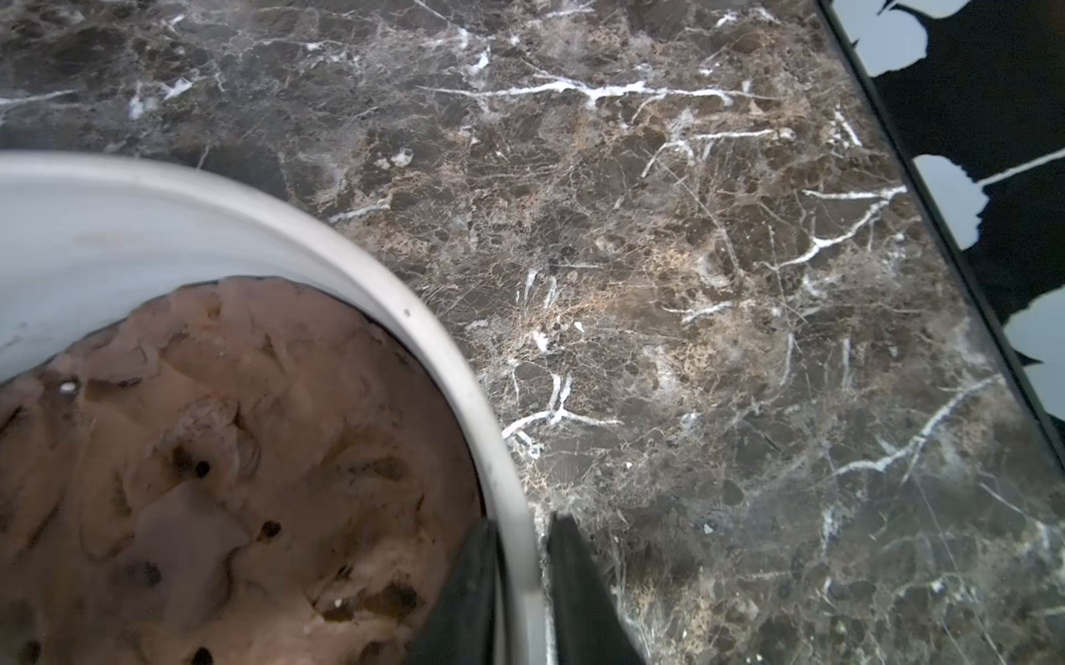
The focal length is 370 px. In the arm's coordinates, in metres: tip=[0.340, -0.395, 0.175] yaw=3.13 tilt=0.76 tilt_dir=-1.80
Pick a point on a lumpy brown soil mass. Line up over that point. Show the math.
Lumpy brown soil mass: at (242, 500)
Where the gripper would land: (523, 533)
Offset right in the picture ≈ -0.084 m
Offset up in the picture ≈ 0.004 m
Picture right, in the arm's axes = (cos(yaw), sin(yaw)) = (cos(3.13), sin(3.13)) = (-1.000, 0.012)
Picture up, in the arm's axes = (-sin(yaw), cos(yaw)) = (-0.012, -1.000)
Move = offset right * picture right + offset up * picture up = -0.084 * (-1.000, 0.012) + 0.004 * (-0.012, -1.000) = (0.084, -0.005) m
New position = tip + move = (0.340, -0.395) + (0.084, -0.005) = (0.424, -0.400) m
Length of the move = sqrt(0.084^2 + (-0.005)^2) = 0.084 m
Lined up to begin with (within 0.02 m)? 0.084 >= 0.02, so no
